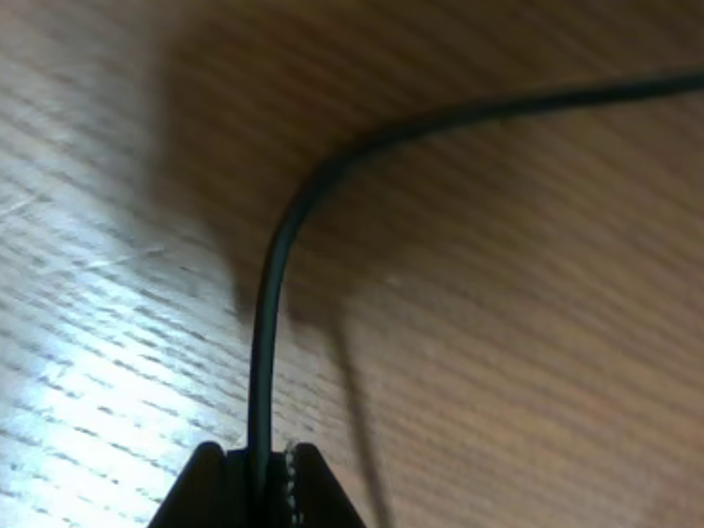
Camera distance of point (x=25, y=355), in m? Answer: 0.11 metres
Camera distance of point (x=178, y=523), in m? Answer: 0.07 metres
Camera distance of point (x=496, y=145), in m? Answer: 0.11 metres
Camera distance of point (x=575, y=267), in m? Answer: 0.12 metres
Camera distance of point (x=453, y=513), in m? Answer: 0.14 metres
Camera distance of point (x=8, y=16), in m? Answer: 0.09 metres
